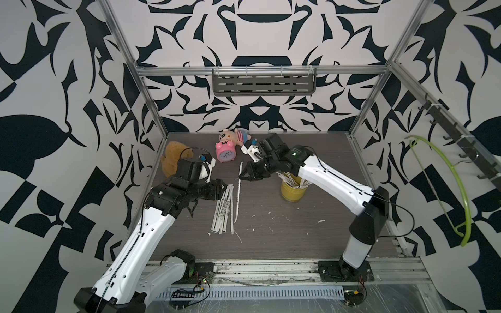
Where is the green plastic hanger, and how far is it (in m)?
(412, 143), 0.797 m
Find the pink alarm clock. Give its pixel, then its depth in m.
(225, 150), 1.043 m
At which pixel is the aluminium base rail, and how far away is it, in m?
(395, 271), 0.775 m
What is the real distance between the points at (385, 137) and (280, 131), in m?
0.562
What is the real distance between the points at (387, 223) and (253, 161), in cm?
72.1
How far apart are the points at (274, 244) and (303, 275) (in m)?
0.152
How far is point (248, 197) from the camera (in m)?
0.960
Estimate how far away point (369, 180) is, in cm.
108.0
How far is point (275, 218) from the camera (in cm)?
89.8
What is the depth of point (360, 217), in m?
0.458
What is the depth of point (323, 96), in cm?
108.7
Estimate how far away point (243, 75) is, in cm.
95.5
